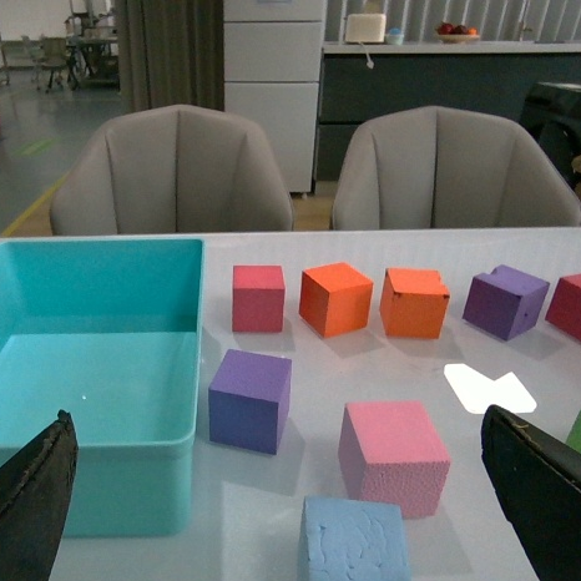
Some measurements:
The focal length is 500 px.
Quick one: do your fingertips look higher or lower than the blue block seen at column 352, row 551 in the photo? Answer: higher
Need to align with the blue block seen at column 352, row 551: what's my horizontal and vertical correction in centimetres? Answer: 6.6 centimeters right, then 19.0 centimeters down
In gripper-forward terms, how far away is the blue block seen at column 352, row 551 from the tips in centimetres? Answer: ~9.5 centimeters
